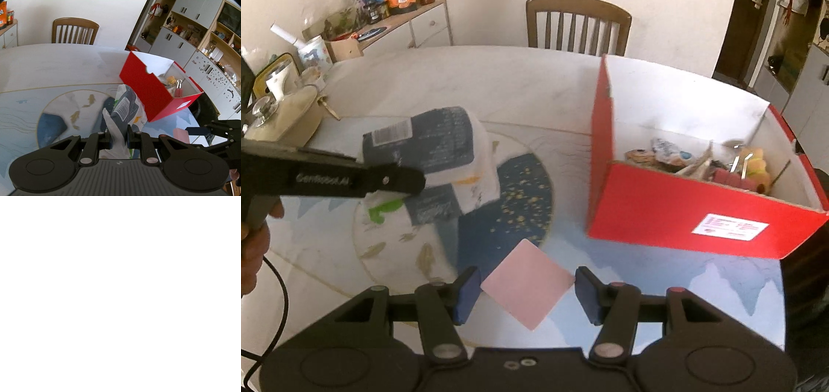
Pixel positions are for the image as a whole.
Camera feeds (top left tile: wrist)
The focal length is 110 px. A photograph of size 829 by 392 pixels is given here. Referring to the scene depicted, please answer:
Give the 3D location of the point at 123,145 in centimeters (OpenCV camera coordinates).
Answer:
(0.4, 4.9, 11.9)

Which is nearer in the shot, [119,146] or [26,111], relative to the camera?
[119,146]

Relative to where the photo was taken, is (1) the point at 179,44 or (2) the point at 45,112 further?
(1) the point at 179,44

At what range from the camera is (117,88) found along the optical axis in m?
0.360

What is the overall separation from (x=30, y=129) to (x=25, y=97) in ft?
0.312

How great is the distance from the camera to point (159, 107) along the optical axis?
273 mm

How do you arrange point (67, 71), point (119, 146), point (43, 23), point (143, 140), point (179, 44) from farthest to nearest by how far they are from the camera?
point (179, 44), point (43, 23), point (67, 71), point (119, 146), point (143, 140)

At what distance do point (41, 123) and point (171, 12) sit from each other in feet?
9.170

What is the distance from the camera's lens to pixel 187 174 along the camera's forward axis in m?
0.042

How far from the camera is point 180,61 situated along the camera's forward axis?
1.819m

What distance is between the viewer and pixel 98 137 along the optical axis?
0.094m

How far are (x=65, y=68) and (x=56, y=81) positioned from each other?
0.074 meters

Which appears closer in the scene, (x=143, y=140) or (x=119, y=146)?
(x=143, y=140)

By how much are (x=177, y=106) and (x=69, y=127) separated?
0.305 metres

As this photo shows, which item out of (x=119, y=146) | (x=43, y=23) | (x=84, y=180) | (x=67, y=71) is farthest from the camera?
(x=43, y=23)

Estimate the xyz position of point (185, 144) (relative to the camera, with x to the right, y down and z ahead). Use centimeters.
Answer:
(5.2, 3.4, 7.3)

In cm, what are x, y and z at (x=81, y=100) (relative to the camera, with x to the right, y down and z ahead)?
(-9.6, 0.0, 28.0)

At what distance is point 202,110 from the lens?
53.5 cm

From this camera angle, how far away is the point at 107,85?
1.148 feet

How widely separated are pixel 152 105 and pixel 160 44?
7.820 ft

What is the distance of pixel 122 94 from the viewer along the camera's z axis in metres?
0.147

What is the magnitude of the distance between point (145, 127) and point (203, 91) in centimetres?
31.3

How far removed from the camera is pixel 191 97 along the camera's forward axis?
0.991 feet
